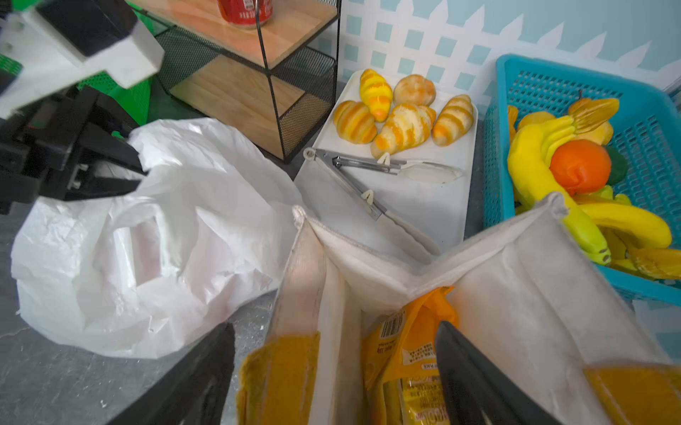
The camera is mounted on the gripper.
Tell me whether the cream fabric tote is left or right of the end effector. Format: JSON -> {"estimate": "right"}
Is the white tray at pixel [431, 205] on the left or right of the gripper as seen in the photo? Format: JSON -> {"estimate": "right"}
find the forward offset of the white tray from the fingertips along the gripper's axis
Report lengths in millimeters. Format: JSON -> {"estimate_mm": 273}
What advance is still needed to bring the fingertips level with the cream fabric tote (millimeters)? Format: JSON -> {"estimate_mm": 28}
